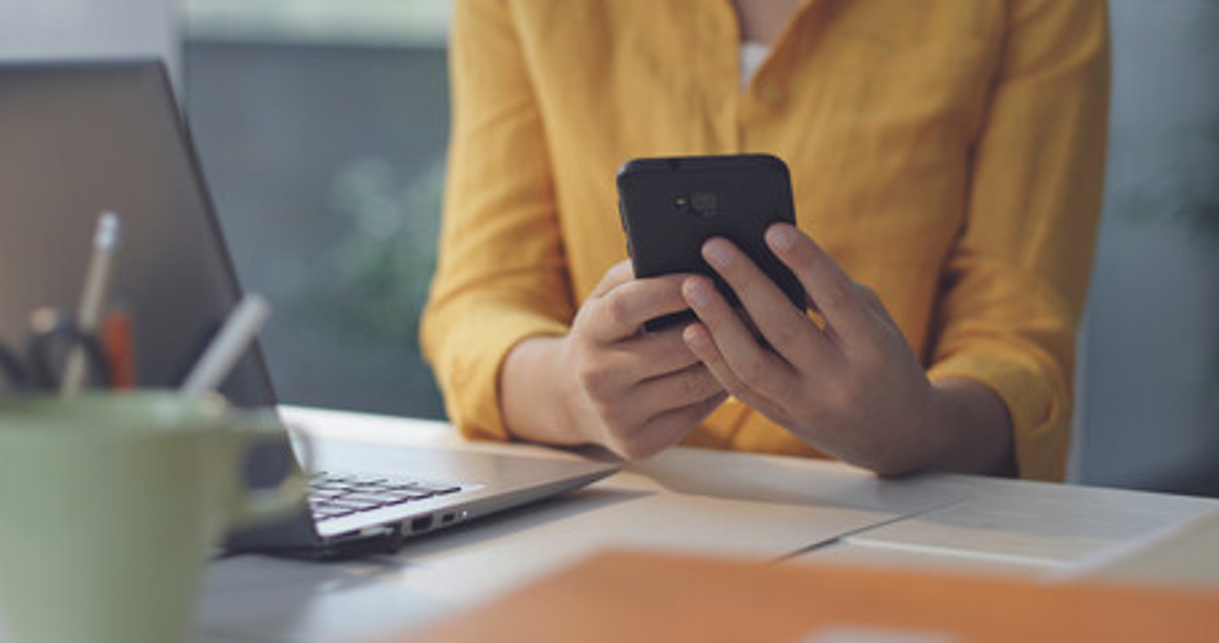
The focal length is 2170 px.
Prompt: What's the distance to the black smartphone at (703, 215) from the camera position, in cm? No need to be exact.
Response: 92 centimetres

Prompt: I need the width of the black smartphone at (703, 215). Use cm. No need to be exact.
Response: 7 centimetres

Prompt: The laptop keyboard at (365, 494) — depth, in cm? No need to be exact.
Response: 88 centimetres

